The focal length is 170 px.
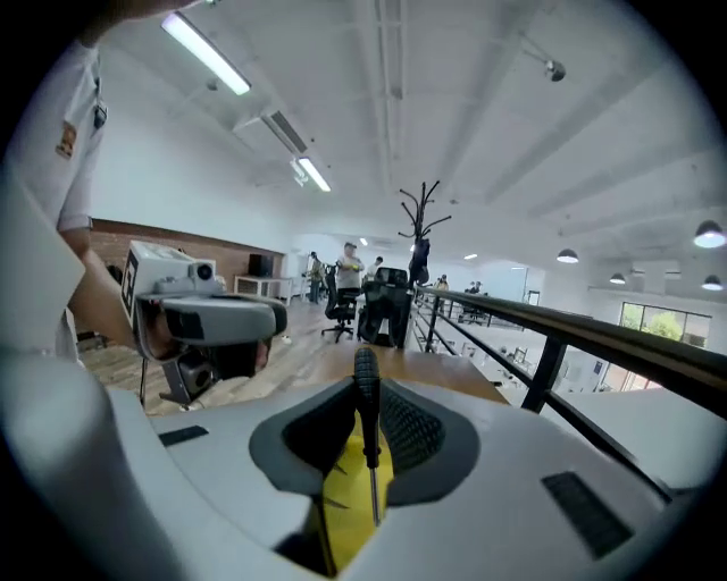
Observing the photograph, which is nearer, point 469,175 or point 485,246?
point 469,175

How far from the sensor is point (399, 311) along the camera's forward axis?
185.2 centimetres

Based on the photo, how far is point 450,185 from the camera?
3.884 meters

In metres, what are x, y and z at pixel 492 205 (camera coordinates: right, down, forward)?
(3.903, -2.678, 4.220)

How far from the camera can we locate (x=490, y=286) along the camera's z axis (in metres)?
5.445

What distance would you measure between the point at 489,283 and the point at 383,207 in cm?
455.9

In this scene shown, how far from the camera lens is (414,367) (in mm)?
586

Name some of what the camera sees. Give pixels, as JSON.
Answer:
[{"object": "screwdriver", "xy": [366, 422]}]

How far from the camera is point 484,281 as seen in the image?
17.854 ft

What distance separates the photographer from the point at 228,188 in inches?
106.99

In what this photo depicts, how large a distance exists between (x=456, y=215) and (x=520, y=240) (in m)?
2.457

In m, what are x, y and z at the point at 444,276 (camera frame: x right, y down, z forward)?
(2.708, -0.573, 5.507)

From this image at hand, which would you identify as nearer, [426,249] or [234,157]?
[426,249]

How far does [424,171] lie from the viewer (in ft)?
11.358

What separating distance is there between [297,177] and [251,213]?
4.793 ft

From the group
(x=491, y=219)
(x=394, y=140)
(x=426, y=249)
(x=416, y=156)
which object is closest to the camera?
(x=426, y=249)

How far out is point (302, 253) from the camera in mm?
5538

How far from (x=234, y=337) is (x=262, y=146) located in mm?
3436
